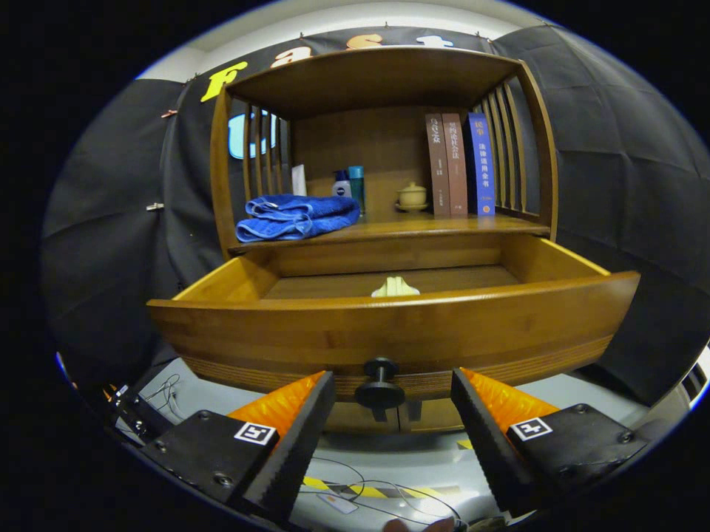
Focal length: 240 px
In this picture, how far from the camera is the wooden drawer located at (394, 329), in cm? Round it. Estimated at 16 cm.
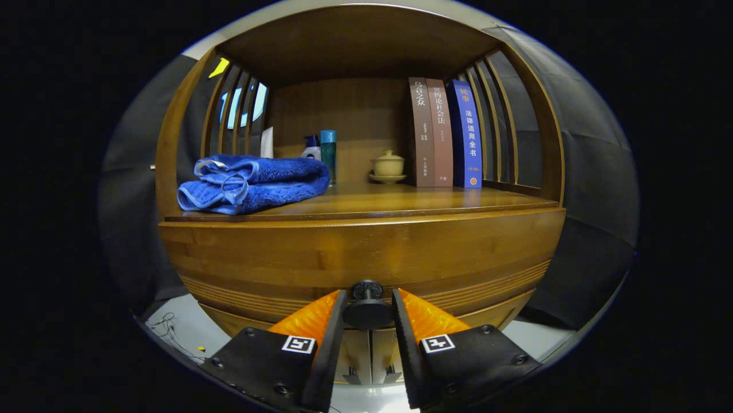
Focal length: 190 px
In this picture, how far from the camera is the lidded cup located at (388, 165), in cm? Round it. Estimated at 39 cm.
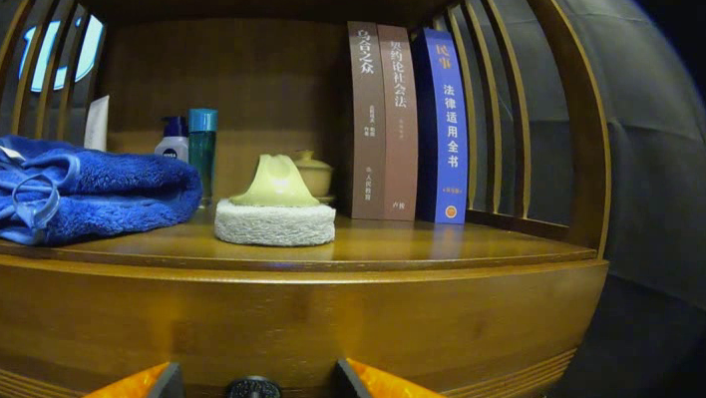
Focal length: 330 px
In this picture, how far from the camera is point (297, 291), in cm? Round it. Estimated at 13 cm.
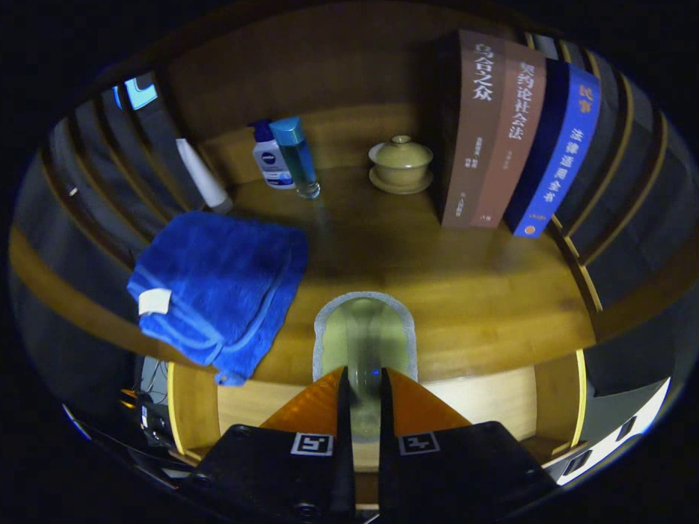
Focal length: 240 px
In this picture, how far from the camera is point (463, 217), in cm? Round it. Estimated at 26 cm.
